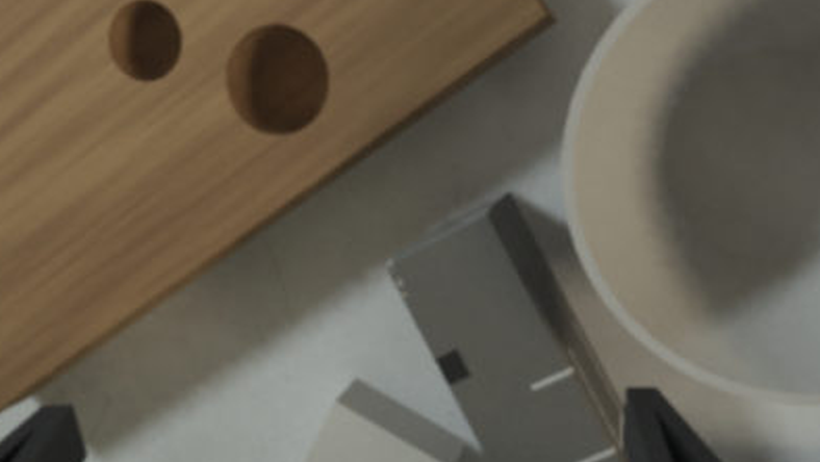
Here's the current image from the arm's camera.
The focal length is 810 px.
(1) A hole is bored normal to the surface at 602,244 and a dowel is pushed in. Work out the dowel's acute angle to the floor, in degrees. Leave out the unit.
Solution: 21
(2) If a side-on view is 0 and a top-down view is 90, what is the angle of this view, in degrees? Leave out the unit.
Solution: 72
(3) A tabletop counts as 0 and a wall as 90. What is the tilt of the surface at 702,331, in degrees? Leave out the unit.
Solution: 65
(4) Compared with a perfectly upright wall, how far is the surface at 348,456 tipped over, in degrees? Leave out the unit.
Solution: 90
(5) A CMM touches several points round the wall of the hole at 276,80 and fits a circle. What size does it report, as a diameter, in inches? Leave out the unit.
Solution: 1
